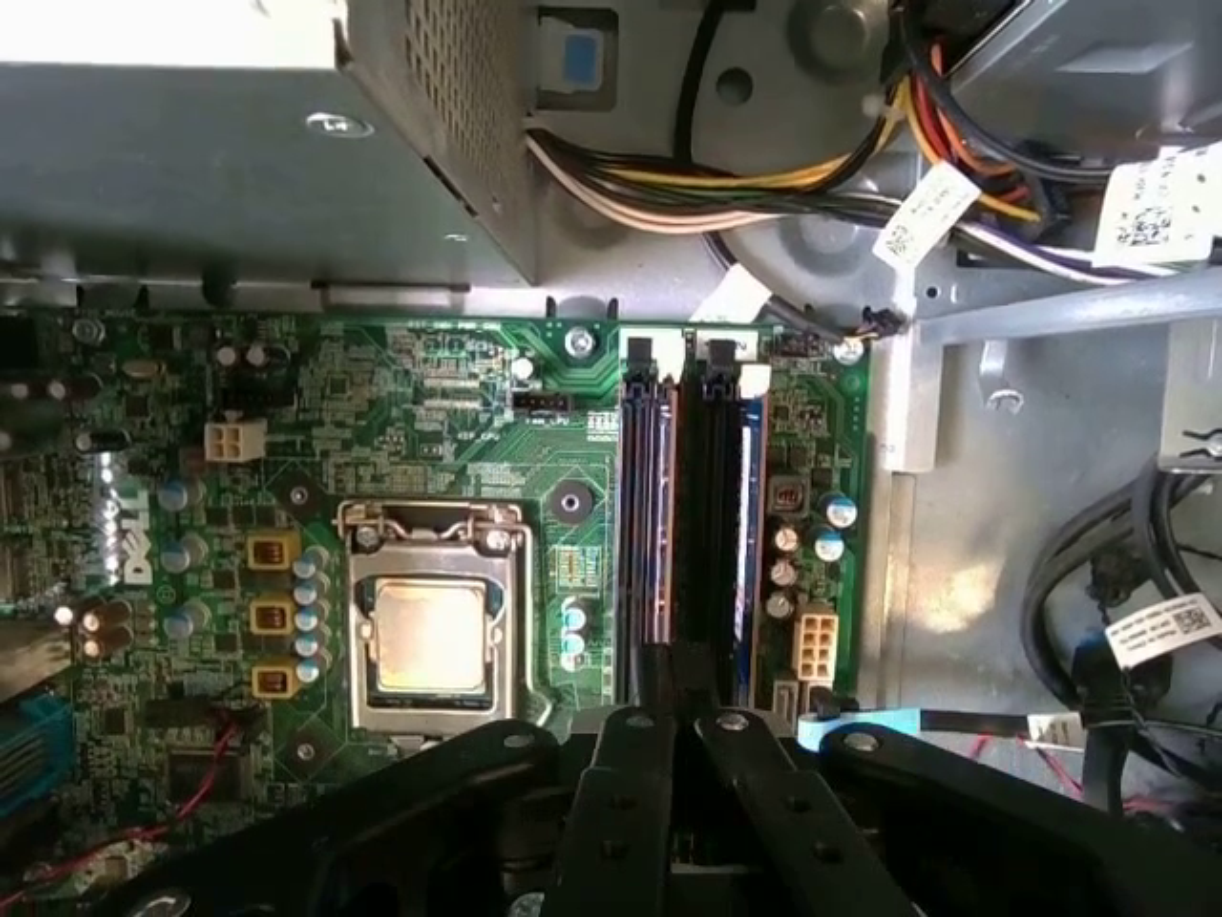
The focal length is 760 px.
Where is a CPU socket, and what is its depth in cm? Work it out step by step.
Position in the image: (440, 572)
Endpoints: (348, 619), (529, 619)
Apparent size = 529 - 348 = 181 px
True size ≈ 5.0 cm
Distance from the camera = focal length * true size / apparent size = 760 * 5.0 / 181 = 21.0 cm
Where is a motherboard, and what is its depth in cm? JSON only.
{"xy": [350, 535], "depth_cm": 20.6}
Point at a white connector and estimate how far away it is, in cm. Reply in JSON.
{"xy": [231, 444], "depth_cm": 19.5}
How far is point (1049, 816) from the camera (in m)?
0.089
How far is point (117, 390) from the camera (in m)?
0.204
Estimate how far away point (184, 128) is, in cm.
7.6
